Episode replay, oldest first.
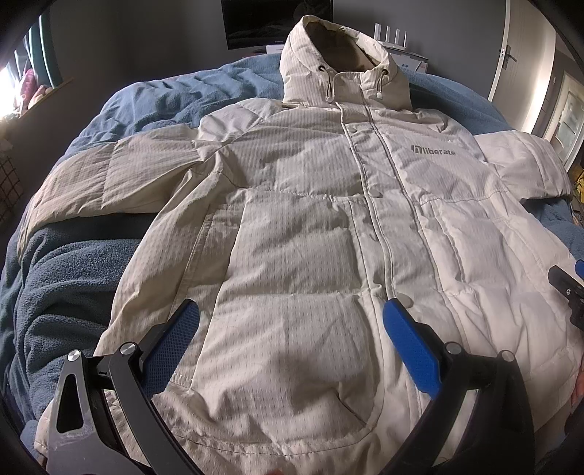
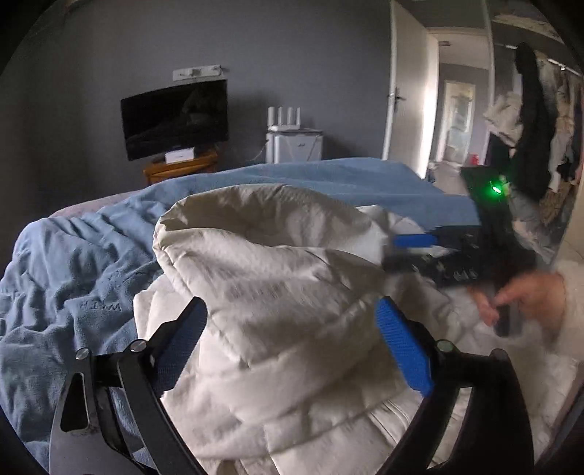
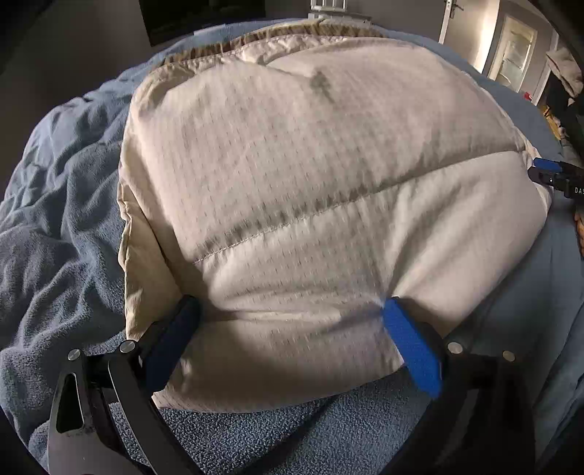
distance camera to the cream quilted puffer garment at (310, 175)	9.6 centimetres
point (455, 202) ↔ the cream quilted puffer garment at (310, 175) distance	8.0 centimetres
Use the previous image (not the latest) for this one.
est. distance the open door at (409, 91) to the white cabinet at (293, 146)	119.3 centimetres
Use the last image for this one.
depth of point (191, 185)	10.4 centimetres
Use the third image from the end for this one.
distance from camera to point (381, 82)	30.0 centimetres
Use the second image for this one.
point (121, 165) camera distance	115.2 centimetres
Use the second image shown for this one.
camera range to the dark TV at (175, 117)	108.1 centimetres
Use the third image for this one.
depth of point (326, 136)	9.6 centimetres
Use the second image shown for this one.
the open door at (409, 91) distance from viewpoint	142.0 centimetres
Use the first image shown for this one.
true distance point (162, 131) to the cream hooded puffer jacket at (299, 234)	29.1 centimetres
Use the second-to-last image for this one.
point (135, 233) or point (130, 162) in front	point (135, 233)
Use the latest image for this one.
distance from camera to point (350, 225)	9.7 centimetres
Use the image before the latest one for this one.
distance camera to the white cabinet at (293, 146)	144.2 centimetres
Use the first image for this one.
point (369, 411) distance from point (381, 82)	44.9 centimetres
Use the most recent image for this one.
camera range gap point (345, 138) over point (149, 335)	2.5 centimetres
